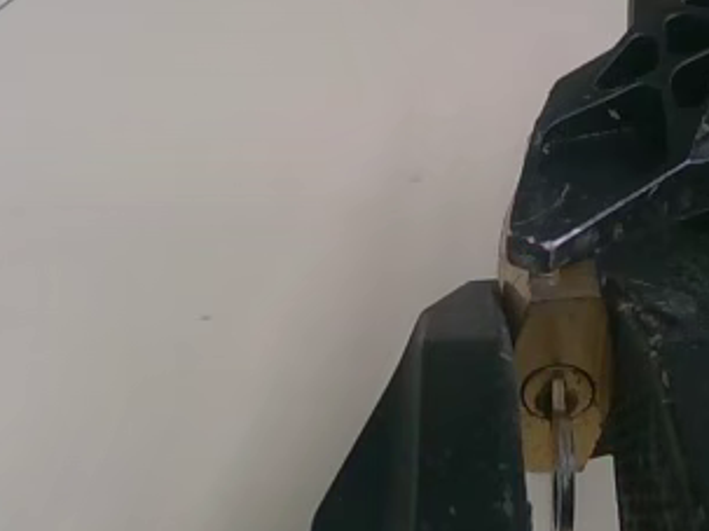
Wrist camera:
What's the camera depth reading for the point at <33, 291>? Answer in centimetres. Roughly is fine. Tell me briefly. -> 29 cm, roughly.
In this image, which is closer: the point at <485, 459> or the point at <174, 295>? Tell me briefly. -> Should be the point at <485, 459>.
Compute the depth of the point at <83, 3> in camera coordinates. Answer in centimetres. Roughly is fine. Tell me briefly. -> About 42 cm from the camera.
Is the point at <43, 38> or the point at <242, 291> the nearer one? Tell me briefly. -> the point at <242, 291>
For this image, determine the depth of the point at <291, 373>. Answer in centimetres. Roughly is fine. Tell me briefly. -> Its depth is about 28 cm.
